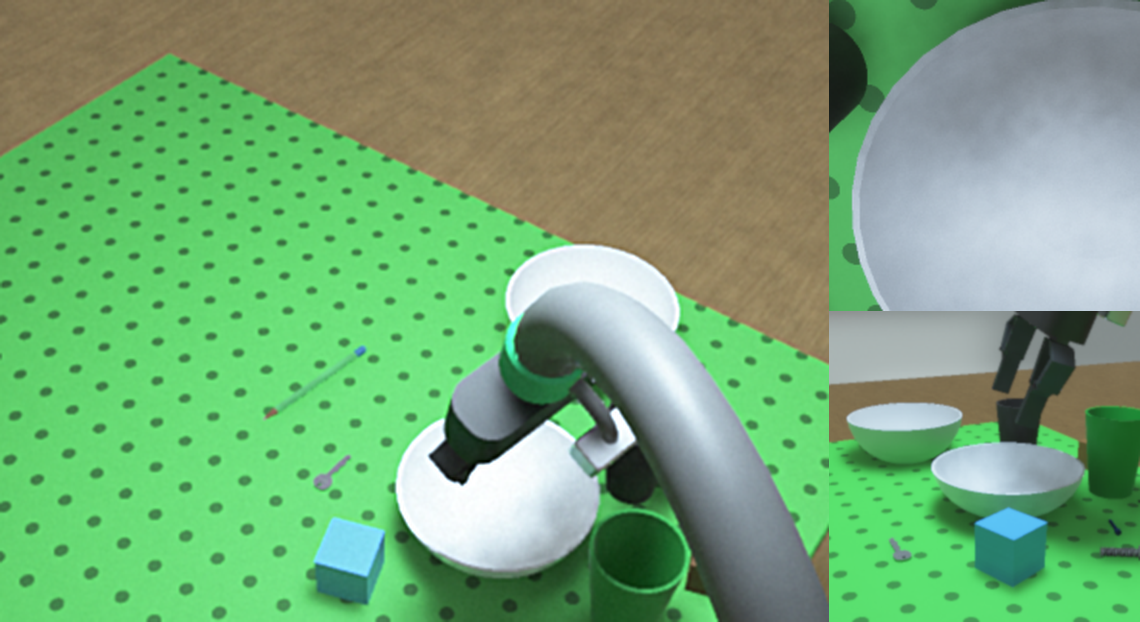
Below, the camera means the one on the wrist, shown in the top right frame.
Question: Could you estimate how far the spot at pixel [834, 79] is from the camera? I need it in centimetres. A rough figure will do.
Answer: 21 centimetres

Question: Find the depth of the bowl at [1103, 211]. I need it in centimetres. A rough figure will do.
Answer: 24 centimetres

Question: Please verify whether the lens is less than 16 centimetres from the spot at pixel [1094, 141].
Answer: no

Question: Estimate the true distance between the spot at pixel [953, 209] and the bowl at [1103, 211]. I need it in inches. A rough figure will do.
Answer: 3 inches

